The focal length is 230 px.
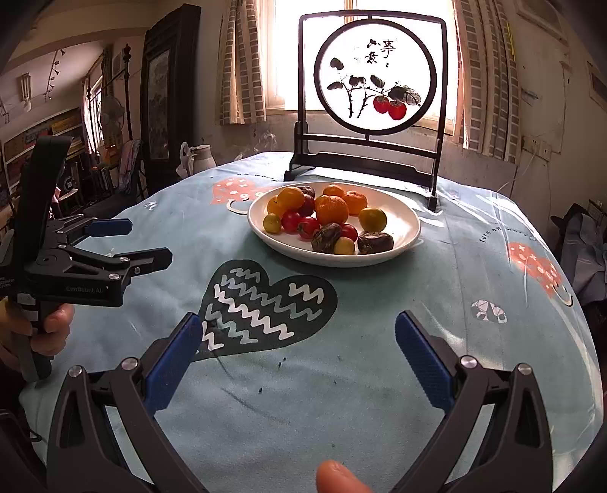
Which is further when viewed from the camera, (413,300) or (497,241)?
(497,241)

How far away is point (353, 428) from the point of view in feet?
0.40

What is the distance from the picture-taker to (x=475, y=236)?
31.5 cm

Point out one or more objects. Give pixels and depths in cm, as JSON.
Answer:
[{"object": "blue patterned tablecloth", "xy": [379, 322], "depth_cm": 20.2}, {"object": "white jug", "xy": [201, 157], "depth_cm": 100.9}, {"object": "white oval plate", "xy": [406, 220], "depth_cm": 33.6}, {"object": "dark-framed round painted screen", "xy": [374, 83], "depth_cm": 40.7}]

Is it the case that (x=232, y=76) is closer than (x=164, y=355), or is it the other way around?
(x=164, y=355)

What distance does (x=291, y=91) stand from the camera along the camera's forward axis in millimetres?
1080

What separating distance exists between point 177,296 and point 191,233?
0.14 metres

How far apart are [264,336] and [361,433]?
0.12 metres

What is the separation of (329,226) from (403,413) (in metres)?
0.21

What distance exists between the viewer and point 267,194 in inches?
15.37

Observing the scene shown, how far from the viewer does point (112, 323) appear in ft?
0.61

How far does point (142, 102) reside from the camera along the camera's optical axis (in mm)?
1305

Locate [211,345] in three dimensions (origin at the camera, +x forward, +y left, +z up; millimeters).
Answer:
(185, 80, -88)

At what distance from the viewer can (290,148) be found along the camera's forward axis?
1.23 meters

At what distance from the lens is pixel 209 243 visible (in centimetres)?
31.7

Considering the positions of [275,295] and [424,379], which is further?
[275,295]

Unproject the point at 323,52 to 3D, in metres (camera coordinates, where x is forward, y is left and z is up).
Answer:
(0.427, -0.055, 0.484)

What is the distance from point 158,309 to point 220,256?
0.11 metres
